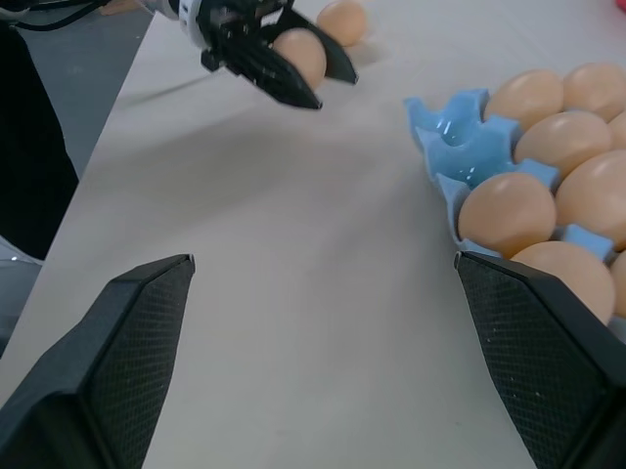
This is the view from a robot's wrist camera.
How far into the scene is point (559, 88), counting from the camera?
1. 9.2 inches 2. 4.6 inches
1
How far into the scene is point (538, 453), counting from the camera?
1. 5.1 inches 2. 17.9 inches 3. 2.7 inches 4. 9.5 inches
3
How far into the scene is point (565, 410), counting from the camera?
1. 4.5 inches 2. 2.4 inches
2
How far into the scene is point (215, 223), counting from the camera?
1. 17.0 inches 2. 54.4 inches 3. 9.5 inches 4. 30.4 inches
3
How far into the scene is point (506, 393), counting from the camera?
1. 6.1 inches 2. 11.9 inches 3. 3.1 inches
3
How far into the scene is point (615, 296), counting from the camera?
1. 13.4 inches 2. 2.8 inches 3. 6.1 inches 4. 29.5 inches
3
